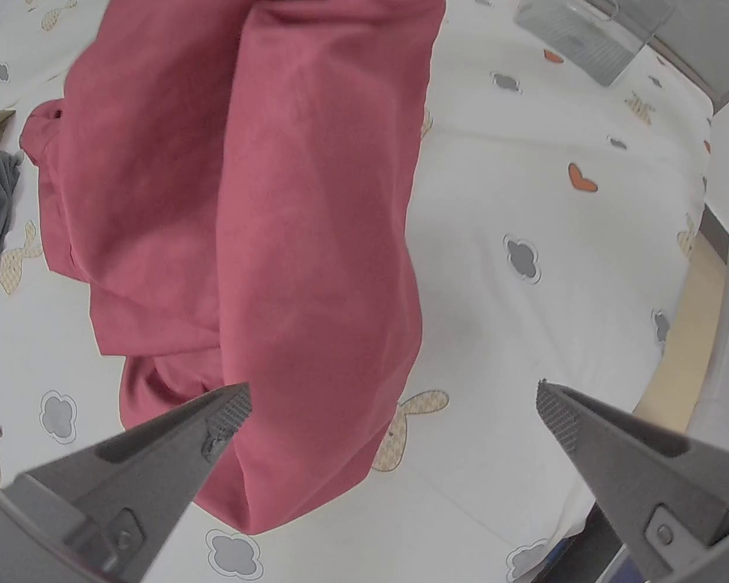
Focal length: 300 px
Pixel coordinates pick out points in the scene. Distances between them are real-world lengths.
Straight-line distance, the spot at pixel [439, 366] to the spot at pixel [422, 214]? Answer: 12.8 centimetres
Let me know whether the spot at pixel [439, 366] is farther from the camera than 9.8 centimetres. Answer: Yes
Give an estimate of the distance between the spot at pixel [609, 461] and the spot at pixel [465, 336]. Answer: 17.9 centimetres
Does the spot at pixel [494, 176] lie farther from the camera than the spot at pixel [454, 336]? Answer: Yes
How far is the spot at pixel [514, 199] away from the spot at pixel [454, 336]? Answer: 14.9 centimetres
